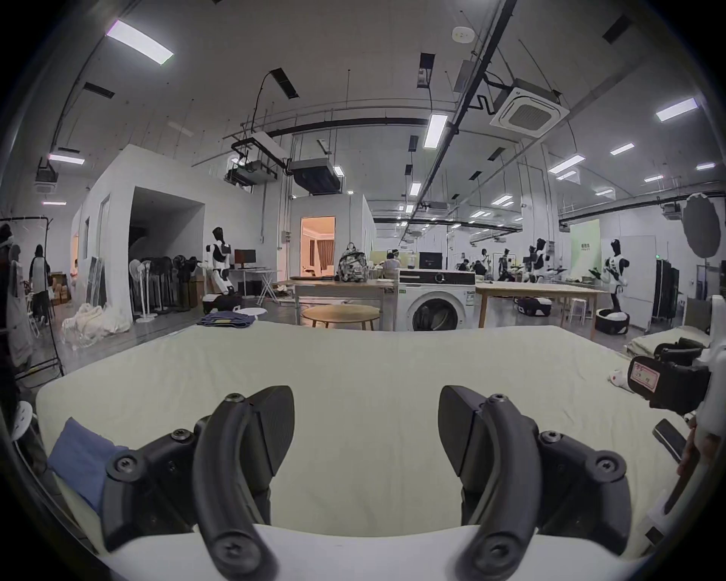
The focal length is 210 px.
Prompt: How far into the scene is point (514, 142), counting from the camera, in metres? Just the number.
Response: 4.770

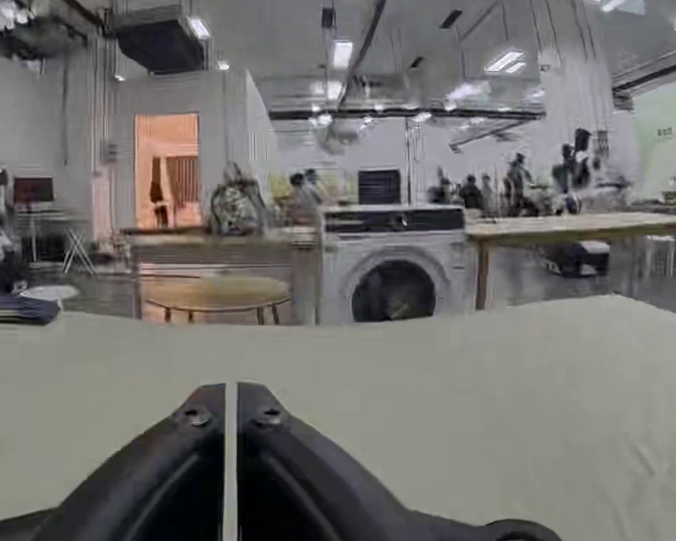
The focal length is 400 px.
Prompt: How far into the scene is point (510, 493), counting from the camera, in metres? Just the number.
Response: 0.420

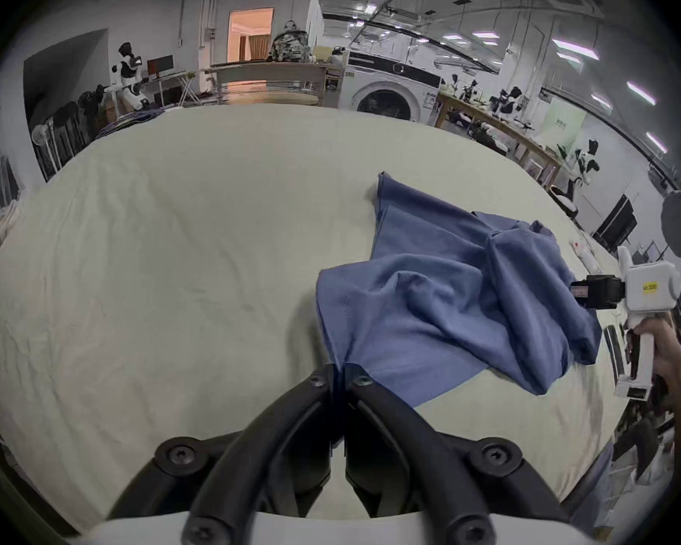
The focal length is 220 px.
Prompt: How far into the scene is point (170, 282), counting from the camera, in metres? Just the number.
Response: 0.167

